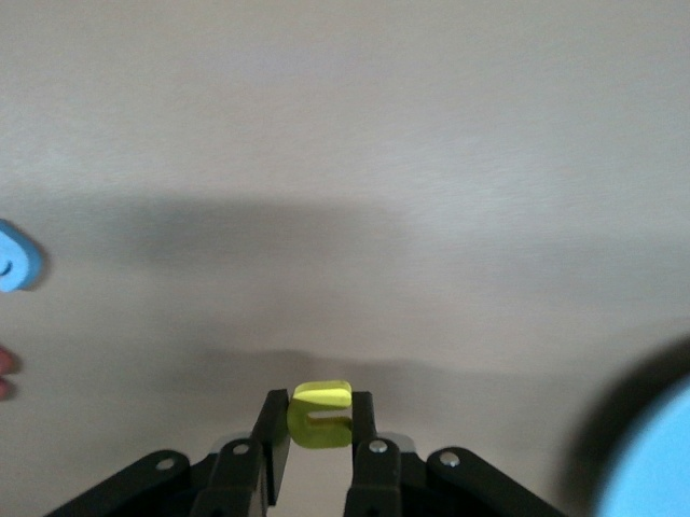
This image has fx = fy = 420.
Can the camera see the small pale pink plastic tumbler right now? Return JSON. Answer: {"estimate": false}
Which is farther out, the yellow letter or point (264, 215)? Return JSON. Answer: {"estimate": "point (264, 215)"}
